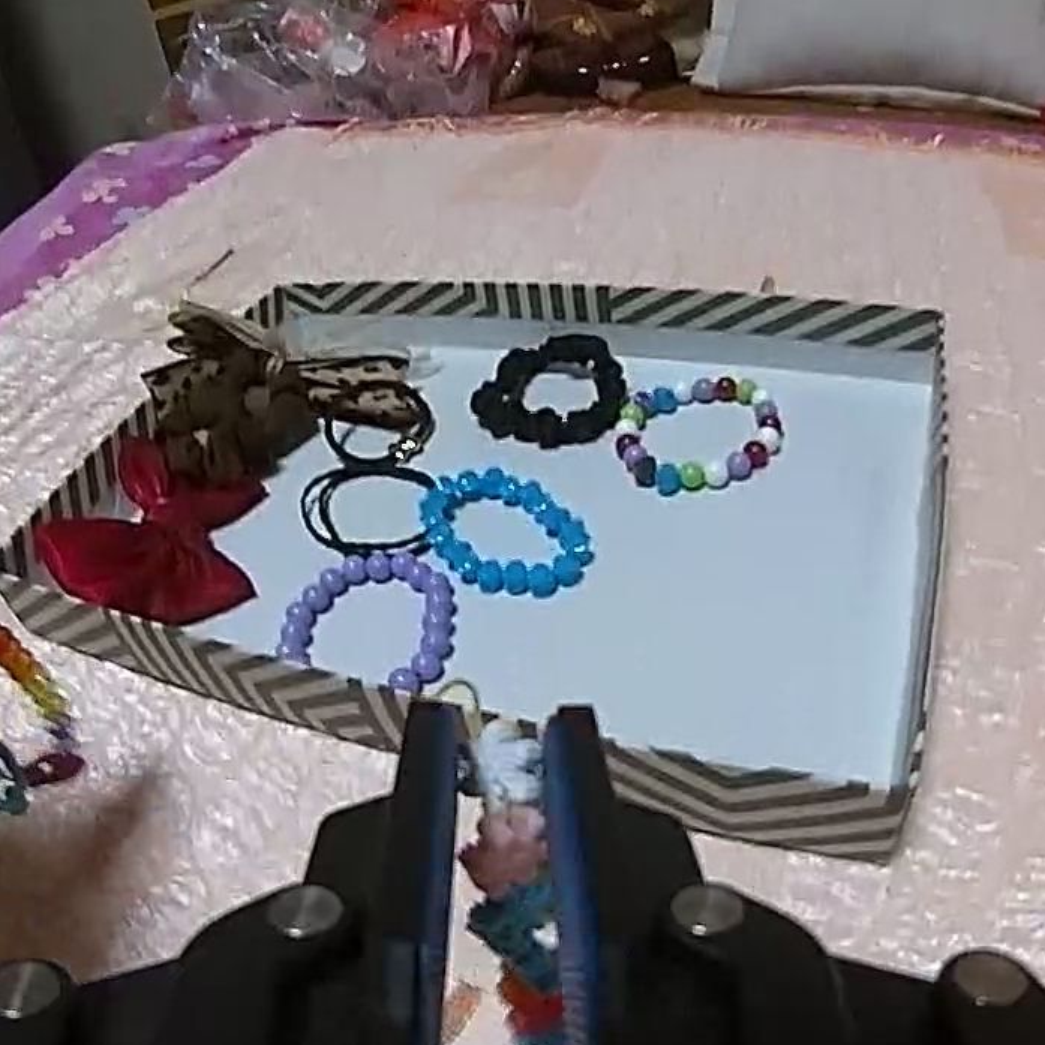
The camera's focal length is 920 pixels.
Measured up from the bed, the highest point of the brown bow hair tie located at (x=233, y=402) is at 5 centimetres.
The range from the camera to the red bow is 34 centimetres.
